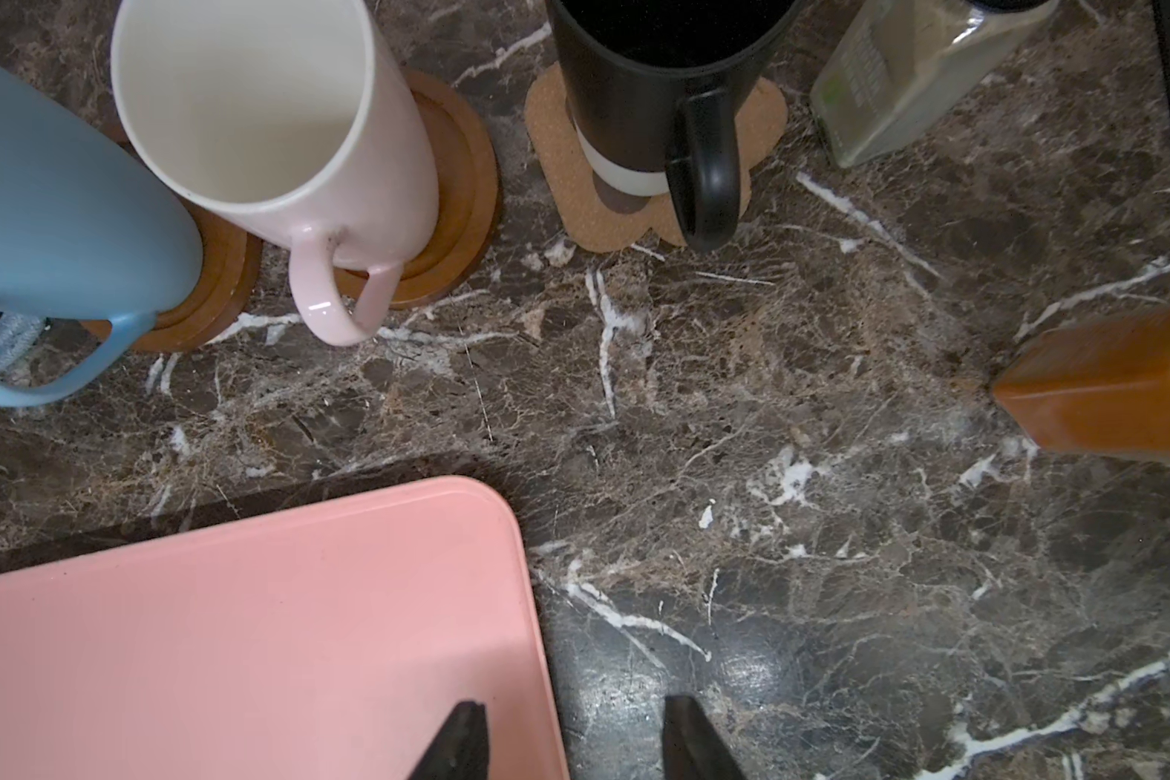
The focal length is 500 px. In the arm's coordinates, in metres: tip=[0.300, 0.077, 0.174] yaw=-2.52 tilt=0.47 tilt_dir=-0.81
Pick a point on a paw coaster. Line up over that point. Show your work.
Paw coaster: pixel (562, 146)
Spot straight below the gripper: (594, 545)
Gap right in the picture ≈ -0.015 m
Gap up in the picture ≈ 0.188 m
Picture right, in the arm's axes = (cos(yaw), sin(yaw)) = (cos(-2.52), sin(-2.52)) = (-0.813, -0.582)
Picture up, in the arm's axes = (-sin(yaw), cos(yaw)) = (0.582, -0.813)
Move = gap right * picture right + gap up * picture up = -0.015 * (-0.813, -0.582) + 0.188 * (0.582, -0.813) = (0.122, -0.144) m
New position = tip + move = (0.300, 0.077) + (0.122, -0.144) = (0.422, -0.067) m
Distance to move = sqrt(0.122^2 + (-0.144)^2) = 0.189 m
Already lined up (within 0.02 m)? 0.189 >= 0.02, so no
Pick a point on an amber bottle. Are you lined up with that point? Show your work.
Amber bottle: pixel (1136, 392)
Spot straight below the gripper: (594, 545)
Gap right in the picture ≈ 0.199 m
Gap up in the picture ≈ 0.067 m
Picture right, in the arm's axes = (cos(yaw), sin(yaw)) = (cos(-2.52), sin(-2.52)) = (-0.813, -0.582)
Picture up, in the arm's axes = (-sin(yaw), cos(yaw)) = (0.582, -0.813)
Move = gap right * picture right + gap up * picture up = 0.199 * (-0.813, -0.582) + 0.067 * (0.582, -0.813) = (-0.123, -0.170) m
New position = tip + move = (0.300, 0.077) + (-0.123, -0.170) = (0.177, -0.093) m
Distance to move = sqrt((-0.123)^2 + (-0.170)^2) = 0.210 m
Lined up (within 0.02 m)? 0.210 >= 0.02, so no
